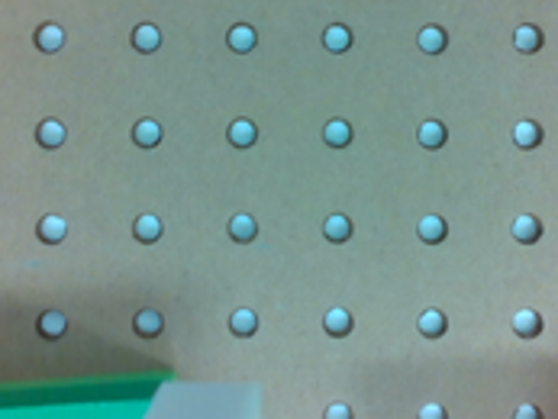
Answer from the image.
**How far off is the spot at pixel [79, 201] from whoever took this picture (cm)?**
~26.6 centimetres

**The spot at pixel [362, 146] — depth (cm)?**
~26.3 centimetres

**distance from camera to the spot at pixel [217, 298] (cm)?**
~26.7 centimetres

